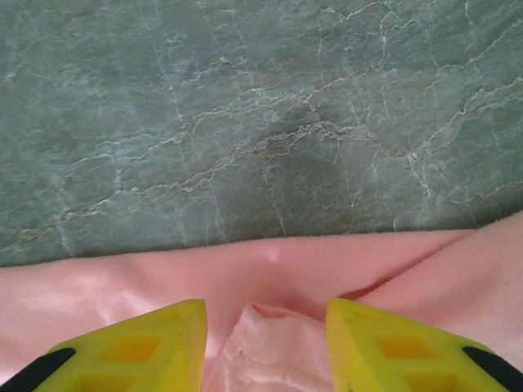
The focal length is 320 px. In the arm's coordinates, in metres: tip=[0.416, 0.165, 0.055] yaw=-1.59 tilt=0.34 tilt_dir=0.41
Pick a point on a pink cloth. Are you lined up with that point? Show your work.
Pink cloth: pixel (454, 281)
Where the gripper would land: (275, 278)
Gap right in the image ≈ 0.059 m
Gap up in the image ≈ 0.004 m
Image right, in the arm's axes = (cos(yaw), sin(yaw)) = (cos(-1.59), sin(-1.59)) = (-0.019, -1.000)
Image up, in the arm's axes = (-sin(yaw), cos(yaw)) = (1.000, -0.019)
Move = gap right · image right + gap up · image up = 0.059 · (-0.019, -1.000) + 0.004 · (1.000, -0.019) = (0.003, -0.059) m
Target = tip + move = (0.416, 0.165) + (0.003, -0.059) = (0.419, 0.106) m
Distance to move = √(0.003² + (-0.059)²) = 0.059 m
Lined up (within 0.02 m)? 0.059 ≥ 0.02, so no
